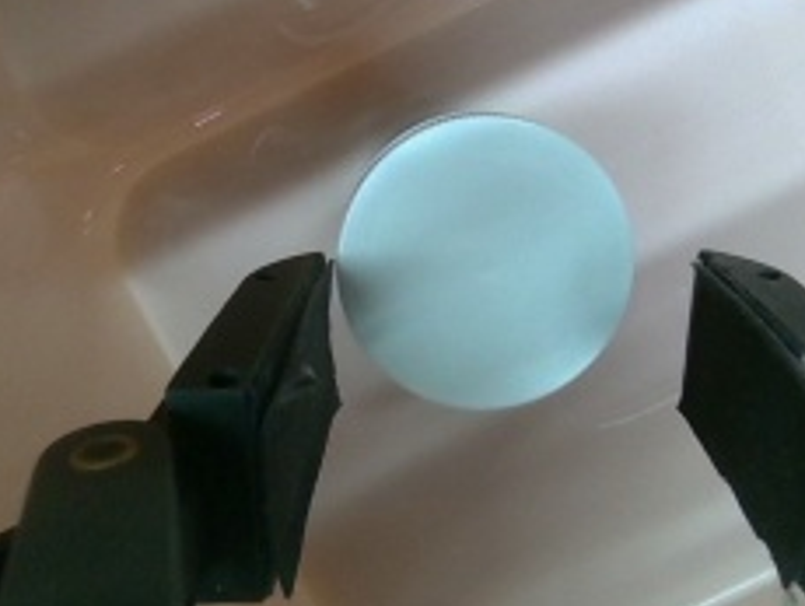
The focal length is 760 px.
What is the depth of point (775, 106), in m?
0.16
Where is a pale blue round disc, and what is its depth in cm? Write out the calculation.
Position in the image: (484, 236)
Edge pixels: (337, 262), (631, 262)
Size in pixels = 631 - 337 = 294 px
Actual size ≈ 3.5 cm
Distance = focal length · actual size / size in pixels = 760 · 3.5 / 294 = 9.0 cm
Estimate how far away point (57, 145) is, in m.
0.15
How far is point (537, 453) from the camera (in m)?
0.17
